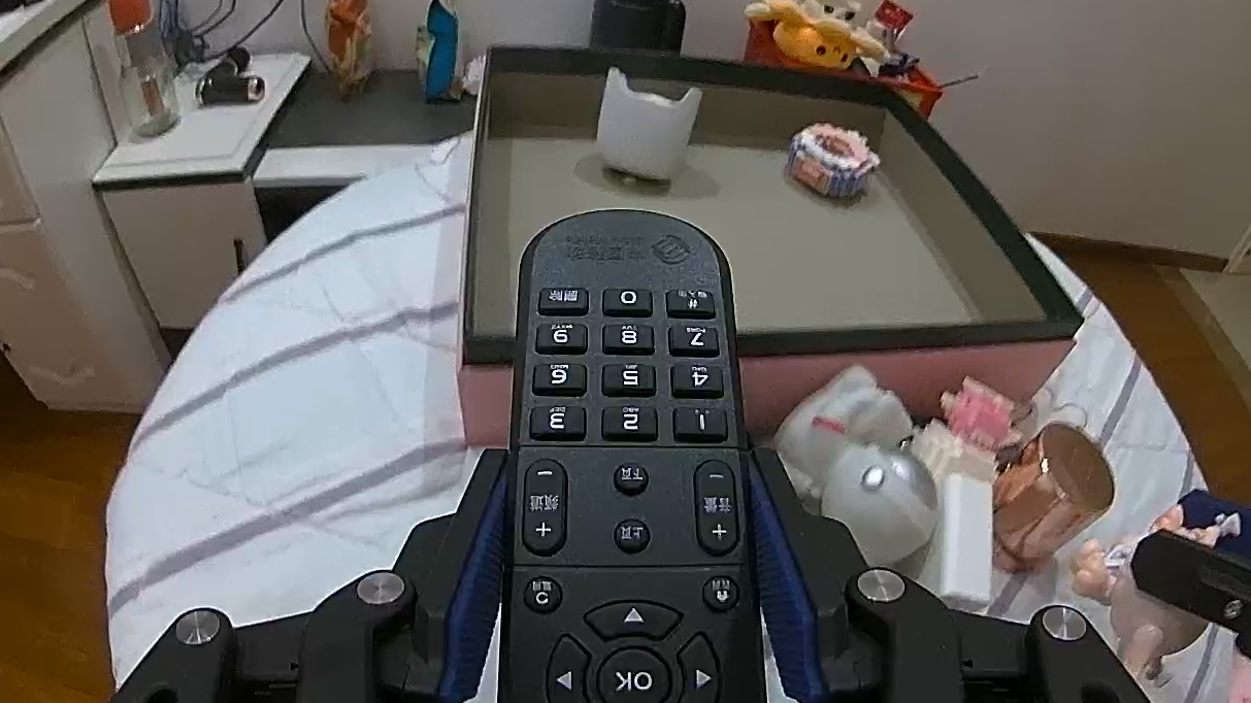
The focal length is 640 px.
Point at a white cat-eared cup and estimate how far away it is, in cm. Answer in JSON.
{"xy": [648, 127], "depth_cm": 33.8}
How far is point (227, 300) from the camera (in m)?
0.266
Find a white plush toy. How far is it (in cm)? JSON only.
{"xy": [844, 424], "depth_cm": 21.2}
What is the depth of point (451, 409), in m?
0.240
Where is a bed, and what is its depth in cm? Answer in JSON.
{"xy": [297, 410], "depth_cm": 22.6}
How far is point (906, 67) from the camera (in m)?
1.056
